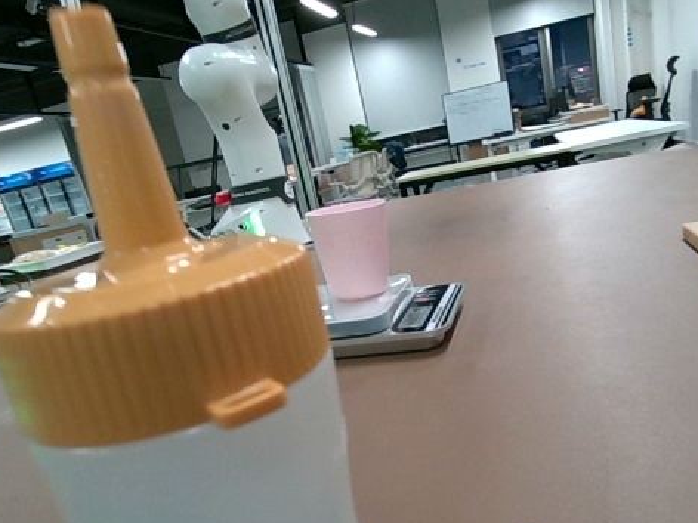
After spinning the image half a turn, is the bottle at (169, 378) on the left-hand side?
no
In standard image coordinates, where y grows downward, which of the pink cup or the bottle at (169, 378) has the smaller y value?
the pink cup
Sweeping upward from the bottom border of the picture, would the pink cup be reached after the bottle at (169, 378)?
yes
Dragging both straight at the camera, does the bottle at (169, 378) reach it after the pink cup?
no
If the pink cup and the bottle at (169, 378) swapped places, would the pink cup end up farther from the camera than it is now?
no
